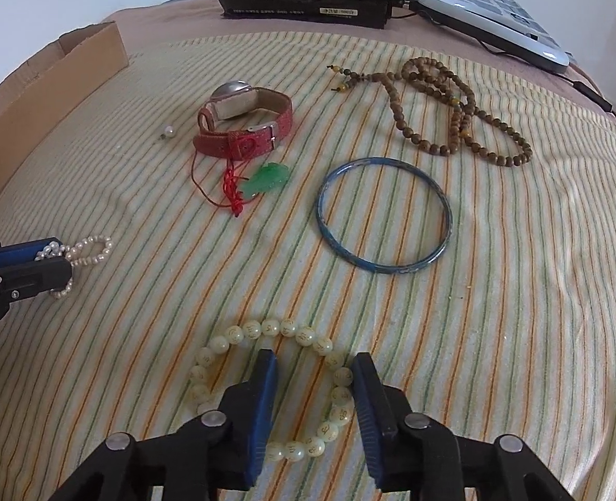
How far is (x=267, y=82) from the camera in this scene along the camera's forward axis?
0.231 metres

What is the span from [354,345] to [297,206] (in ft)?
0.245

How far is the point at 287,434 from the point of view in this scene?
10.5 centimetres

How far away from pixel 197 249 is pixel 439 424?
127 millimetres

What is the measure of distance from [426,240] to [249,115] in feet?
0.474

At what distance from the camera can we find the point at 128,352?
0.398 feet

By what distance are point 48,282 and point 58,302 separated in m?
0.015

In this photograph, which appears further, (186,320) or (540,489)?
(186,320)

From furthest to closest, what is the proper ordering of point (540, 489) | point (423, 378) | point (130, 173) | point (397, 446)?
point (130, 173) → point (423, 378) → point (397, 446) → point (540, 489)

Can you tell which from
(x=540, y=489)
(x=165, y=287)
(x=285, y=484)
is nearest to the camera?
(x=540, y=489)

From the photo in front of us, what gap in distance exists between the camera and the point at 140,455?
2.27 inches

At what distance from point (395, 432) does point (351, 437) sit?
0.044 metres

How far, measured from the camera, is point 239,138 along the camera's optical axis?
167 mm

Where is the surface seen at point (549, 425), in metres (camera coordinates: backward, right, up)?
(-0.095, 0.108, -0.075)

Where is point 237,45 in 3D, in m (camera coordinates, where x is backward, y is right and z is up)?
(-0.283, -0.074, 0.219)

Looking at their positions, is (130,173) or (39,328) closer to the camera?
(39,328)

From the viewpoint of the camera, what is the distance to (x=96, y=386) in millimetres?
112

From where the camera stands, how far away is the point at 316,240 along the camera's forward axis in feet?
0.489

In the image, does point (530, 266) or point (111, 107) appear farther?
point (111, 107)

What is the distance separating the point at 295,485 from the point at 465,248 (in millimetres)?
130

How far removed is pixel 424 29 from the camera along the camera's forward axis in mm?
325

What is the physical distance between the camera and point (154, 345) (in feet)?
0.404

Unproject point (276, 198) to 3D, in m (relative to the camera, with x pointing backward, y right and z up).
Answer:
(-0.163, -0.016, 0.027)
